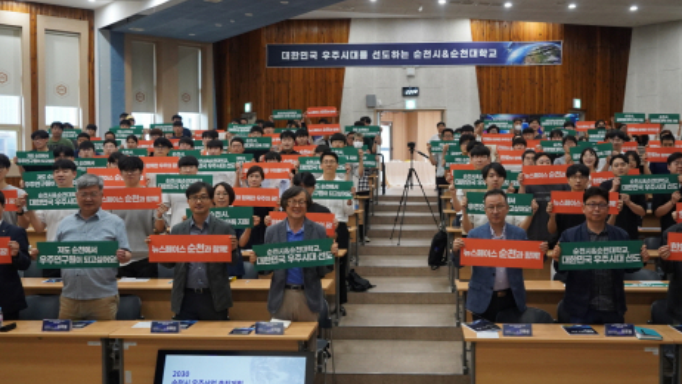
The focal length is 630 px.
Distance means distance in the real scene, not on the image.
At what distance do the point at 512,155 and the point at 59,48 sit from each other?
37.4 feet

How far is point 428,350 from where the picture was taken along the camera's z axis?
5506 mm

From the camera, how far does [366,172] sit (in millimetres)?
9246

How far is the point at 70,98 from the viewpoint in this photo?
14707mm

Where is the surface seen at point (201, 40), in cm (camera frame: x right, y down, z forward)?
(-357, -390, 1649)

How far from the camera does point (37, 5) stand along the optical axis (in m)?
14.2

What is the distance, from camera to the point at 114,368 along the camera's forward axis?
14.3 feet

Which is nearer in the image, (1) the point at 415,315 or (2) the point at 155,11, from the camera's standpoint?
(1) the point at 415,315

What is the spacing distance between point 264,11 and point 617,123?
7247mm

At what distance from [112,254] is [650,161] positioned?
6694mm

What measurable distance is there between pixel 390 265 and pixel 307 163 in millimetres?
1536

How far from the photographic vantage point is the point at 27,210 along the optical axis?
5.40 m

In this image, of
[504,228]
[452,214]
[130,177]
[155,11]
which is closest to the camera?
[504,228]

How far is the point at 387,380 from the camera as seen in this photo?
502 centimetres

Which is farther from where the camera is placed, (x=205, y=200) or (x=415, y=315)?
(x=415, y=315)

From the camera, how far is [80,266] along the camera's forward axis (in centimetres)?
437

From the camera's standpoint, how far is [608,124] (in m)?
15.9

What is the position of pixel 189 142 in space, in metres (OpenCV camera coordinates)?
(-2.12, -0.70, 9.06)

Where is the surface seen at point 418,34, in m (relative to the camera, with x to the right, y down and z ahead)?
(2.02, -4.08, 16.16)

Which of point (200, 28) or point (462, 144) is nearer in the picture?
point (462, 144)

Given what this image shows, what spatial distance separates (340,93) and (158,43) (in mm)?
4675

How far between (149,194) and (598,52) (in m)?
14.1

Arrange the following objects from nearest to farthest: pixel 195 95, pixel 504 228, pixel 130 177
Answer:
pixel 504 228 → pixel 130 177 → pixel 195 95
